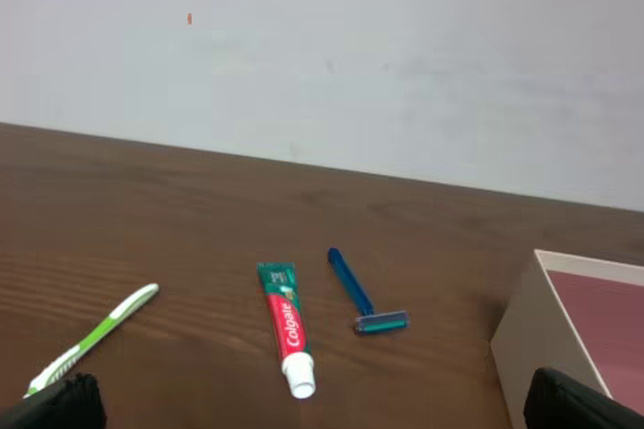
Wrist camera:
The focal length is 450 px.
Q1. After mirroring the image horizontally, which of the two has the smaller x coordinate, the blue razor at pixel column 359, row 293 or the green toothbrush at pixel column 95, row 341? Format: JSON
A1. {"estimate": "the blue razor"}

Q2. To slide the blue razor at pixel column 359, row 293 horizontally in the image until it touches the green toothbrush at pixel column 95, row 341, which way does the blue razor at pixel column 359, row 293 move, right or left? Format: JSON
A2. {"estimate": "left"}

